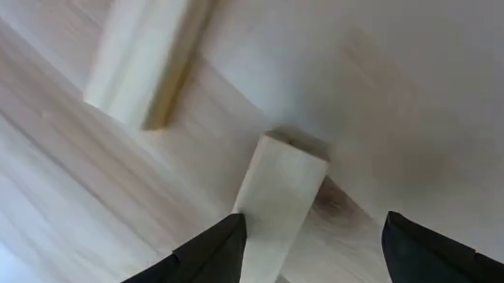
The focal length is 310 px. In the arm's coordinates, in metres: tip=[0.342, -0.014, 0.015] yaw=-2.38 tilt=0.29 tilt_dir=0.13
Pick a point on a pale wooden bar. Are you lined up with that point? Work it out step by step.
Pale wooden bar: pixel (275, 207)
Going straight down, the gripper lands at: (314, 221)
Error right in the picture ≈ -0.012 m
Error up in the picture ≈ 0.007 m
Picture right, in the arm's axes = (cos(yaw), sin(yaw)) = (cos(-2.38), sin(-2.38)) = (-0.724, -0.690)
Picture up, in the arm's axes = (-sin(yaw), cos(yaw)) = (0.690, -0.724)
Move = error right · picture right + error up · picture up = -0.012 · (-0.724, -0.690) + 0.007 · (0.690, -0.724) = (0.014, 0.003) m
Target = tip + move = (0.342, -0.014) + (0.014, 0.003) = (0.356, -0.011) m
Length of the move = √(0.014² + 0.003²) = 0.014 m
Lined up (within 0.02 m)? 0.014 < 0.02, so yes
